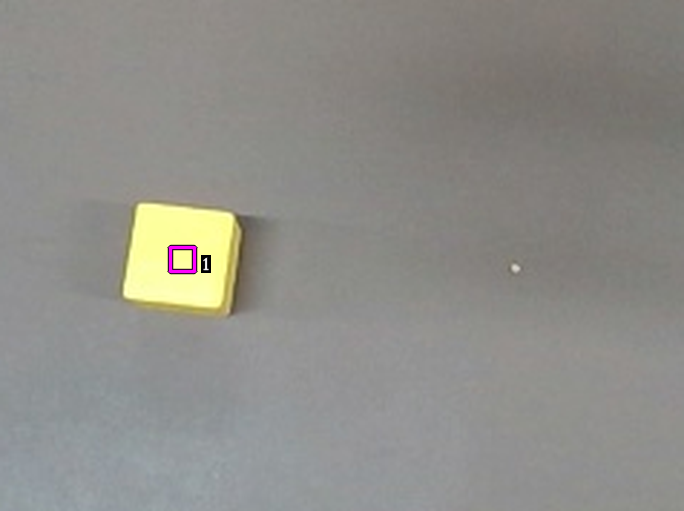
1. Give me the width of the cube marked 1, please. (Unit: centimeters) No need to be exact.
Close to 6 centimetres.
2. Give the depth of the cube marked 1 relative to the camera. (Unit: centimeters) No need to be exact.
Maybe 56 centimetres.
